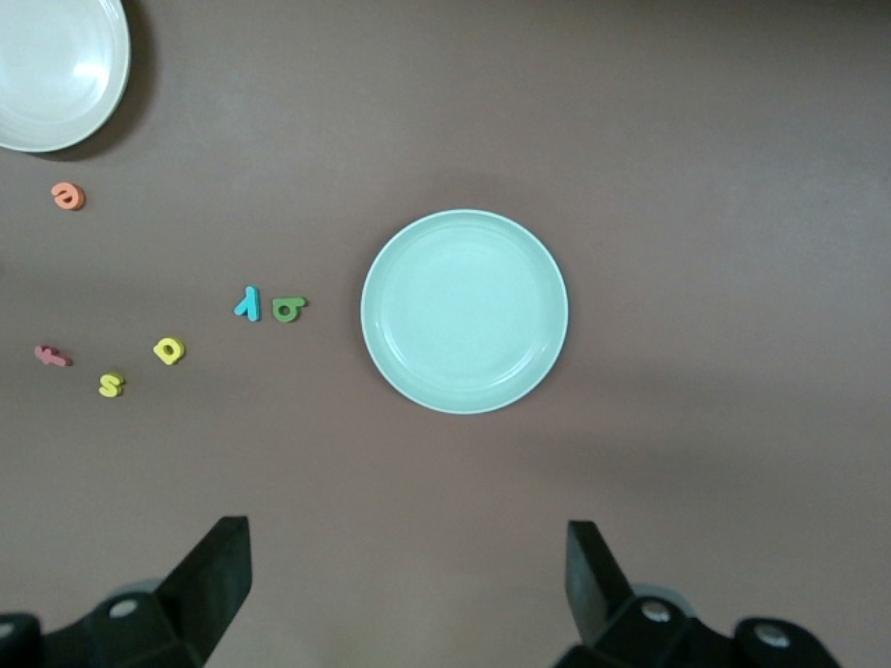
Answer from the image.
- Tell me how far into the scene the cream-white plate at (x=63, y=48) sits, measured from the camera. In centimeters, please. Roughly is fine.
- 49 centimeters
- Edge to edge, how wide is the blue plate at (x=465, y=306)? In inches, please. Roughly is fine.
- 8 inches
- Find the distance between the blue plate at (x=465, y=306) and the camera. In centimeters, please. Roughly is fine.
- 54 centimeters
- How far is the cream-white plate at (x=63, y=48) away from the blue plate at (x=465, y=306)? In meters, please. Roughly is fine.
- 0.44 meters
